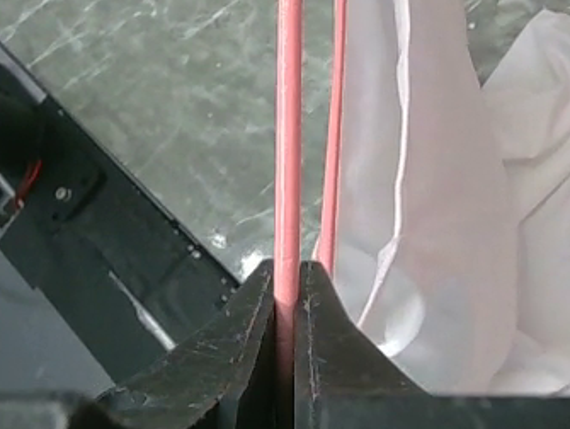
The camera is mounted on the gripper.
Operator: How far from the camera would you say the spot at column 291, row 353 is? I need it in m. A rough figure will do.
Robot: Around 0.11 m.
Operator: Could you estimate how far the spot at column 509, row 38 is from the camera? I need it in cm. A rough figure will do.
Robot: 46 cm, roughly.
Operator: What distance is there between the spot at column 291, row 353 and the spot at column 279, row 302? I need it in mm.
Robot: Approximately 10 mm.
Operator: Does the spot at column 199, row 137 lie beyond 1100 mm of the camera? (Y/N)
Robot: N
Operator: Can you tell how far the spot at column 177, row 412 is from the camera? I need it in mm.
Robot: Maybe 67 mm.
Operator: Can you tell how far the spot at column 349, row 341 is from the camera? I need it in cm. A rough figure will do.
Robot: Close to 10 cm.
